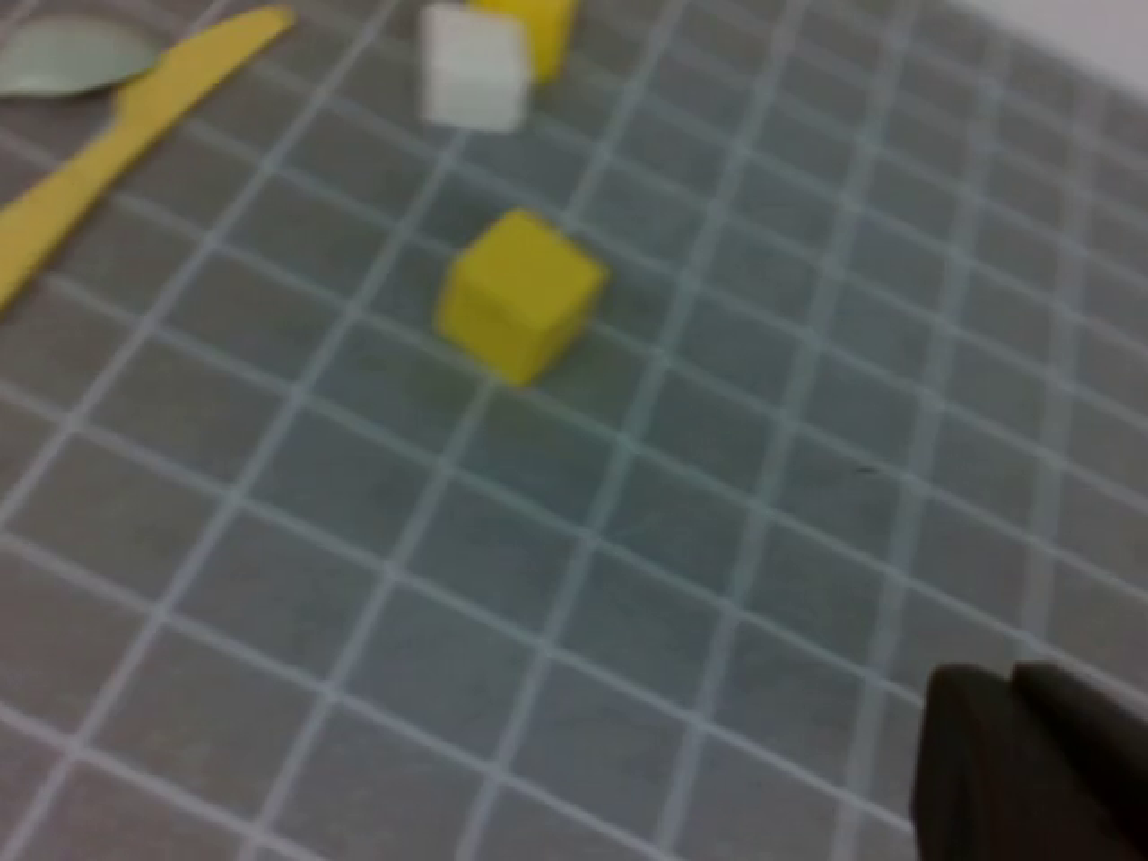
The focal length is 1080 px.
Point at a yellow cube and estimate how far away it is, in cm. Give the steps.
Location: (521, 291)
Endpoints: (475, 356), (560, 235)
Size in the image = sqrt((560 - 475)^2 + (356 - 235)^2) = 148 px
Actual size: about 4.7 cm
Distance from the camera = focal length * actual size / size in the image = 1080 * 4.7 / 148 = 34.3 cm
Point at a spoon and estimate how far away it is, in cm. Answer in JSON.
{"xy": [58, 54], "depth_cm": 36.0}
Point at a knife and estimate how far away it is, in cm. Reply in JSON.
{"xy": [42, 216], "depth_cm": 32.8}
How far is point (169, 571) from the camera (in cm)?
29.6
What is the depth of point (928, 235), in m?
0.449
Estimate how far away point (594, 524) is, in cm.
34.0
